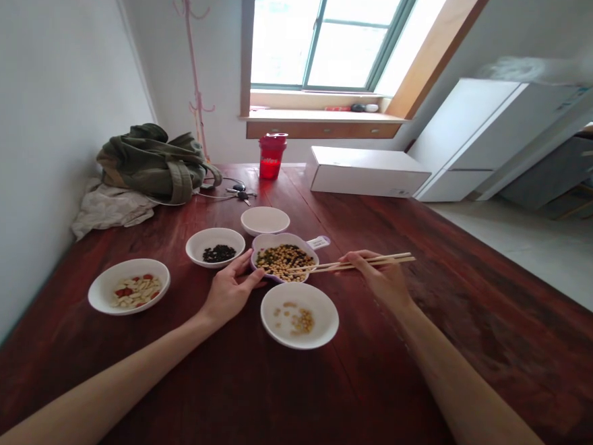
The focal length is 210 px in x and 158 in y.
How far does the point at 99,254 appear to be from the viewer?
394mm

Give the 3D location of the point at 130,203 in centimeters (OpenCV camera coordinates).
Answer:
(-41.5, -6.1, 46.5)

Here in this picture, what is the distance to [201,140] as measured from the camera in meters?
1.48

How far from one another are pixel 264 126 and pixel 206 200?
1.55 metres

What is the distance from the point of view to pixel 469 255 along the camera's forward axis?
2.035 ft

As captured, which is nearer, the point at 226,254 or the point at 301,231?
the point at 226,254

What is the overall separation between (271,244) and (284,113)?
1836mm

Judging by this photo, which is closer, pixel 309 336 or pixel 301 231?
pixel 309 336

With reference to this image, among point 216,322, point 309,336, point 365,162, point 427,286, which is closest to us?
point 216,322

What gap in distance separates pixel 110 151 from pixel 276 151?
485 millimetres

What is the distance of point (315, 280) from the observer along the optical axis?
19.06 inches

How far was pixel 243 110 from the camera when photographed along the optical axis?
60.53 inches

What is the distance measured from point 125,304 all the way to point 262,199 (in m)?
0.49

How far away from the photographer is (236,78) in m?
1.28

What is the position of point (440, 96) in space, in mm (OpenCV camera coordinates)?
(1173, -1396, 1970)

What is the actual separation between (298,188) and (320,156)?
157 mm

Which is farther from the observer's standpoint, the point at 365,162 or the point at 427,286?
the point at 365,162

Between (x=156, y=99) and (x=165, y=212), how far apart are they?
4.117 ft

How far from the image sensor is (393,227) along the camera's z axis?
667 mm

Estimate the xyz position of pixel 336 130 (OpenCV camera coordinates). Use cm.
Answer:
(36.6, -115.0, 206.9)

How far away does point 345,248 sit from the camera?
1.826ft

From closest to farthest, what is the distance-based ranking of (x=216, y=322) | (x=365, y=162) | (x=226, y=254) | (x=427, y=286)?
(x=216, y=322)
(x=226, y=254)
(x=427, y=286)
(x=365, y=162)

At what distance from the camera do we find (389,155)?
0.84 meters
